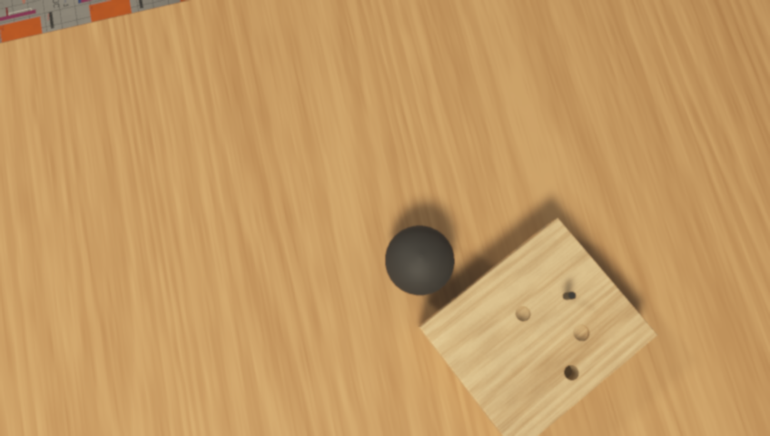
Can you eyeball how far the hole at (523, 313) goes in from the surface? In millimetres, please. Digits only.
4
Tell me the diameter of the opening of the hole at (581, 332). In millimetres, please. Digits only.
10
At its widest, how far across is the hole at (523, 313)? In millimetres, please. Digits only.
9
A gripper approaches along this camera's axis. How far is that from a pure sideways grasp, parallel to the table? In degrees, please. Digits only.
79
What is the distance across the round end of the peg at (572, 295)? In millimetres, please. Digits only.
5
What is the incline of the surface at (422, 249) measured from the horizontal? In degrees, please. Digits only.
12
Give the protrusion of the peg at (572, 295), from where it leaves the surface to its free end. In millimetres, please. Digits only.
11
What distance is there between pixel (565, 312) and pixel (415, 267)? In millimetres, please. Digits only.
92
